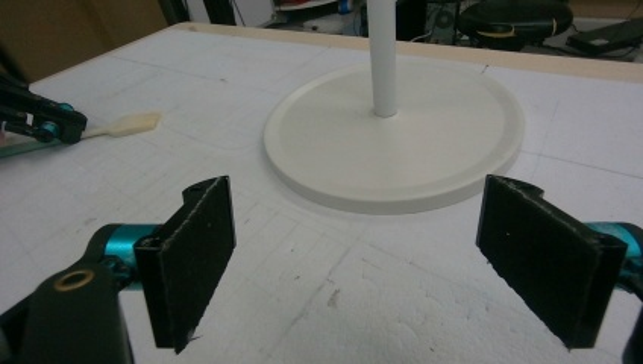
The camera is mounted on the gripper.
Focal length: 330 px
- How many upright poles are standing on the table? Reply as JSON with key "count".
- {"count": 1}
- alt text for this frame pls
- A robot gripper's open black jaws in front of a round white base with an upright pole on a scuffed white table.
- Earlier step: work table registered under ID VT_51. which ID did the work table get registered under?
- VT_51
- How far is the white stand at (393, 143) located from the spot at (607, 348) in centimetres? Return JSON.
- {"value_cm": 15.8}
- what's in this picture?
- A wrist-camera view of two black gripper pads over a worn white tabletop, with a round pale base and pole ahead and a brush-like or spatula-like tool off to the left.
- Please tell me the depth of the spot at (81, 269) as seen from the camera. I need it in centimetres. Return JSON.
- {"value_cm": 6.1}
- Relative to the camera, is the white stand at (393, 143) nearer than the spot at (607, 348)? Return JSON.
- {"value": false}
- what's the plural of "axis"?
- axes
